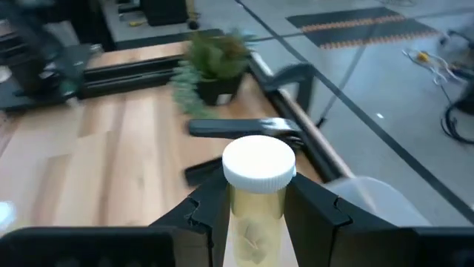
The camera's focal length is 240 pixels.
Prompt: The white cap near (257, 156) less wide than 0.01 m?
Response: no

